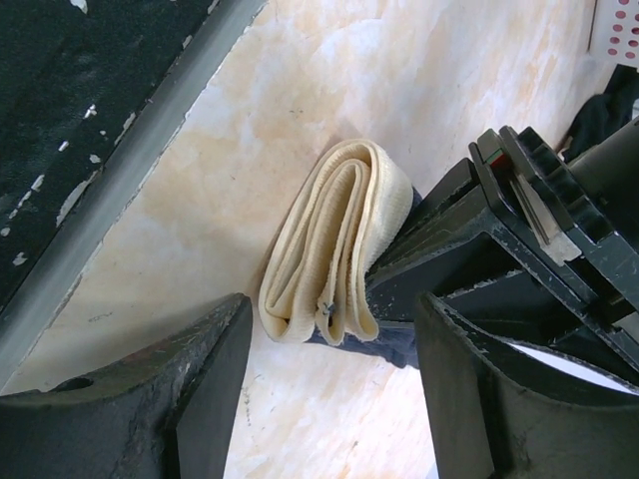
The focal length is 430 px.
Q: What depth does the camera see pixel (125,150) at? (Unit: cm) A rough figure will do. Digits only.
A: 10
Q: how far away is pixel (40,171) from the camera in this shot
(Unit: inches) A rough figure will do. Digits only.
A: 3
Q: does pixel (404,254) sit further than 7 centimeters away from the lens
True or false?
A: true
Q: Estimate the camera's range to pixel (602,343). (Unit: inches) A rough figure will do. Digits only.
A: 6
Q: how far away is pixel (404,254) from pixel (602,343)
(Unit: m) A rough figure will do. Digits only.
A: 0.08
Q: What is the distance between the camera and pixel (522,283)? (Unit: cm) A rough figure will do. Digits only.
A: 15
